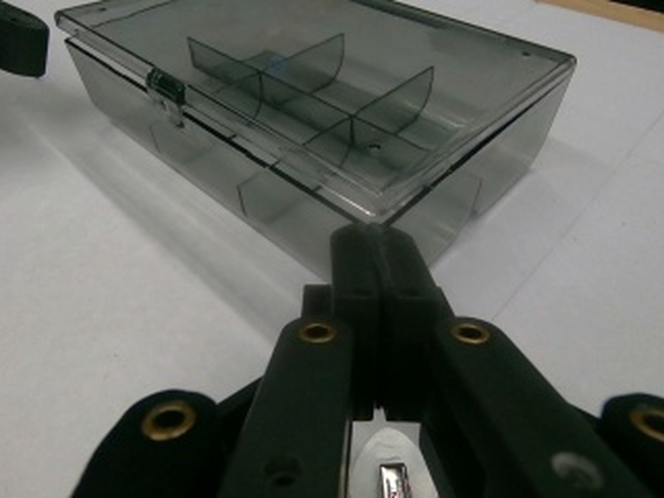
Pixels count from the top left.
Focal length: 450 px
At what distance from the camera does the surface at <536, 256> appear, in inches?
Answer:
6.6 in
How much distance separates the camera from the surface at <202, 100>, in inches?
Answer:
5.7 in
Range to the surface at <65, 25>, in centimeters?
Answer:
19.6 cm
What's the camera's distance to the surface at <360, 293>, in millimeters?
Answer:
78 mm
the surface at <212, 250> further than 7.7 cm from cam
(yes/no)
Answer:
Yes
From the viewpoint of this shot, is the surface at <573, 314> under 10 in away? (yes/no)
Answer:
Yes
